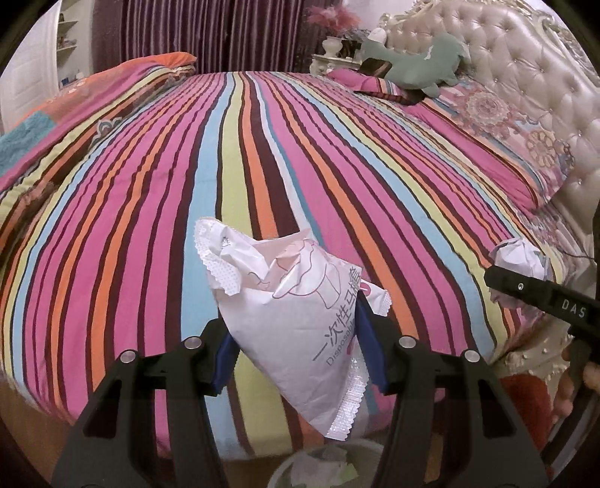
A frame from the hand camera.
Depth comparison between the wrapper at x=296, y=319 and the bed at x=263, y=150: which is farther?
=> the bed
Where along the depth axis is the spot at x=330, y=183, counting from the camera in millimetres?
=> approx. 293 millimeters
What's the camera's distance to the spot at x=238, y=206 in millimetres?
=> approx. 243 millimeters
